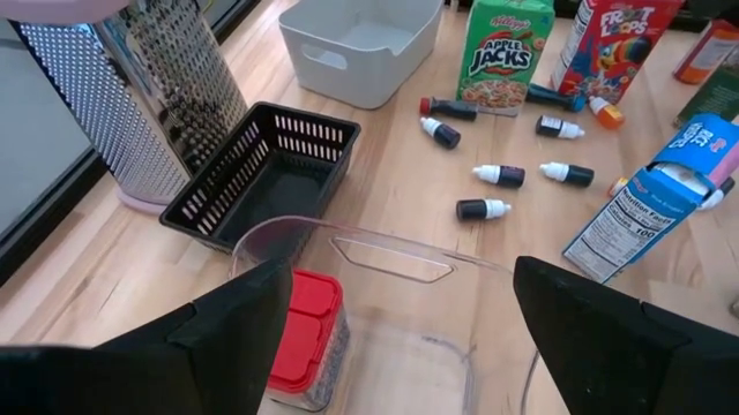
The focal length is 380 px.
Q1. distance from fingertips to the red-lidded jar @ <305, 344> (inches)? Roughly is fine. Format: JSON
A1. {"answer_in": 4}

